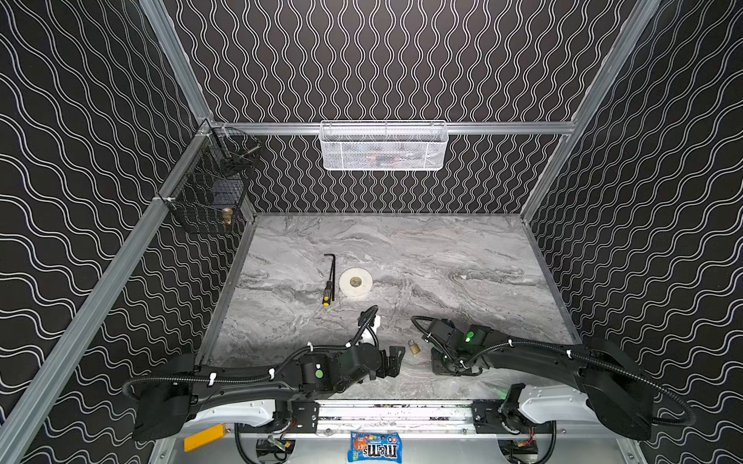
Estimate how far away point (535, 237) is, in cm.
120.8
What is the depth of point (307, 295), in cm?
99.1
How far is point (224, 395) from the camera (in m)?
0.458
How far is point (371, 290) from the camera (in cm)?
99.5
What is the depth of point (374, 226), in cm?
118.3
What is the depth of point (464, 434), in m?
0.733
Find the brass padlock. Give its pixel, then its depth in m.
(415, 349), 0.874 m
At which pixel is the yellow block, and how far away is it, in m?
(216, 432), 0.725 m
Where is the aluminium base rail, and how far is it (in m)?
(332, 417), 0.770 m
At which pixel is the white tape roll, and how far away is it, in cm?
(346, 288), 99.5 cm
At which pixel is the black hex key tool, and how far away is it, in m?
(329, 288), 0.989 m
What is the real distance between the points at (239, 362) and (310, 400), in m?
0.403
